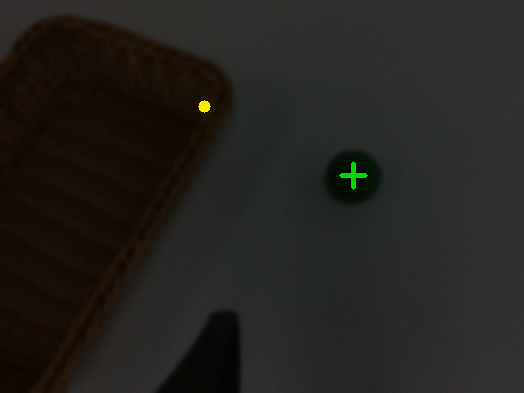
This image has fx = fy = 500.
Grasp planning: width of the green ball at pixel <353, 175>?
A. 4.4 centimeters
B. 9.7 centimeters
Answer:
A.
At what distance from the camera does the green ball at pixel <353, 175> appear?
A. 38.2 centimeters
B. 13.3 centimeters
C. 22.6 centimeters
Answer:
A.
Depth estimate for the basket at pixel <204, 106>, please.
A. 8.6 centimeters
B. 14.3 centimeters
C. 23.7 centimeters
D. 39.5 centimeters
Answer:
D.
